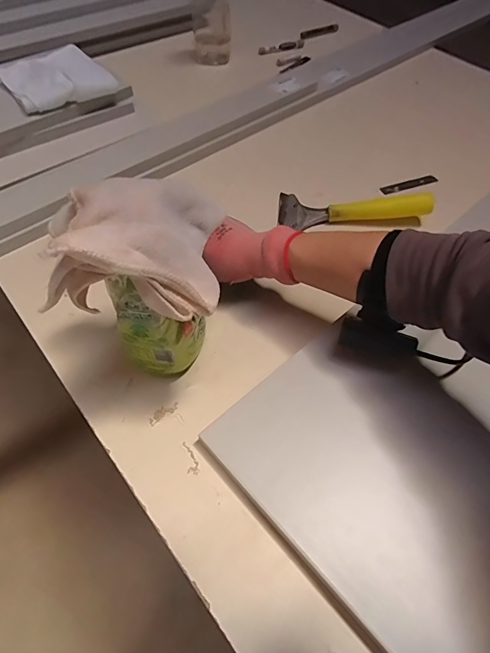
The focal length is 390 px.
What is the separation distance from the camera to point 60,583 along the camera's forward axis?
932 millimetres

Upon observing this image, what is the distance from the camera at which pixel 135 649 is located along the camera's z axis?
0.864m

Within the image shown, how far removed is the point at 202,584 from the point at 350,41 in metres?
1.365

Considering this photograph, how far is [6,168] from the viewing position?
599 mm

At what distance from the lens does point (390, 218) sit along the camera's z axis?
1.825 ft

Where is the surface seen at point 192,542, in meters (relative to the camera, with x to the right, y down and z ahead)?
(-0.044, 0.182, 0.324)

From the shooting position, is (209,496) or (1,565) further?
(1,565)

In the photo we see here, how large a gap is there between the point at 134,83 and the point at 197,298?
74.3cm

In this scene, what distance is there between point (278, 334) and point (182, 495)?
0.196m

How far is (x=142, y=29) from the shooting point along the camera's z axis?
0.859 m

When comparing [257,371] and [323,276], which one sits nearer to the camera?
[323,276]

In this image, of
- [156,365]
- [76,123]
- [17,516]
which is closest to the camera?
[156,365]

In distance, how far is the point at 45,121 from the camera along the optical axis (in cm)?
61.4

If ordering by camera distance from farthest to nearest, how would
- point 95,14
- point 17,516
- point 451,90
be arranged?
point 17,516, point 451,90, point 95,14

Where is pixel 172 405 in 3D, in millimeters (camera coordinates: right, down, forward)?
(-72, 79, 393)

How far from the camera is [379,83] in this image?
981 mm

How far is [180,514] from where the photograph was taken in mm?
337

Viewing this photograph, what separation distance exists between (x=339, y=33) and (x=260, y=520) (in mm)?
1291

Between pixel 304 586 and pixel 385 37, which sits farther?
pixel 385 37

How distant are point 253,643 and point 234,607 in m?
0.027

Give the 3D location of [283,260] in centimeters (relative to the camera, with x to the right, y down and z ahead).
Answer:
(3.8, -6.5, 38.7)

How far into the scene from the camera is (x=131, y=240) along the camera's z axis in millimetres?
256

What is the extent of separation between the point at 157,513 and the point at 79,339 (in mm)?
206
